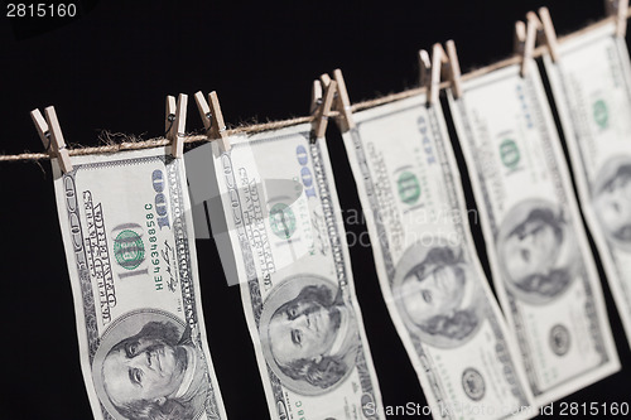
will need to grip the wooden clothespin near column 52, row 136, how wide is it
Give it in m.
It measures about 0.008m.
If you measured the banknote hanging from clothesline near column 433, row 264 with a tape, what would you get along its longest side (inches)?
close to 5.9in
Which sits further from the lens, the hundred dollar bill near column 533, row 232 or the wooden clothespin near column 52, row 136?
The hundred dollar bill is further away.
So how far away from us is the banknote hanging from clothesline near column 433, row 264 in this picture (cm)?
Close to 48.3cm.
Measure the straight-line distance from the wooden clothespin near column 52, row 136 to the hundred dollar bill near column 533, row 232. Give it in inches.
~9.5in
